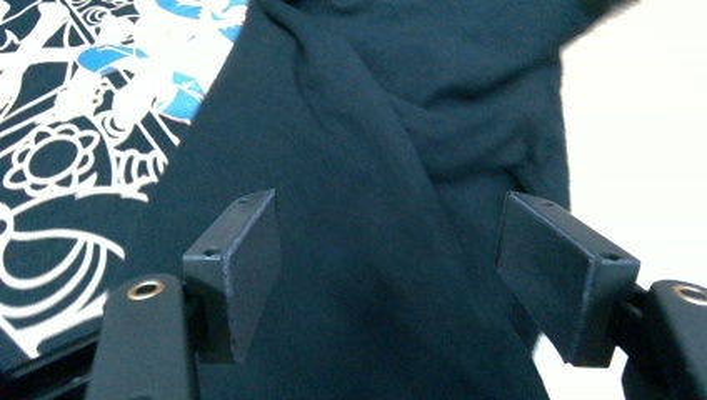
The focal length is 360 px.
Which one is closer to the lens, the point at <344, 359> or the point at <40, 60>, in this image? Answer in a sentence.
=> Of the point at <344, 359> and the point at <40, 60>, nearest the camera position is the point at <344, 359>.
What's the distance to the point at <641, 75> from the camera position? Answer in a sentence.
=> Along the camera's viewing axis, the point at <641, 75> is 20.2 cm out.
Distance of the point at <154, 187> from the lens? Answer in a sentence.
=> The photo places the point at <154, 187> at a depth of 15.6 cm.
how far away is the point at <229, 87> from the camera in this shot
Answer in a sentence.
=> The scene depth at the point at <229, 87> is 17.7 cm.
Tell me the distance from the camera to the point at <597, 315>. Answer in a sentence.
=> The distance from the camera to the point at <597, 315> is 6.9 cm.
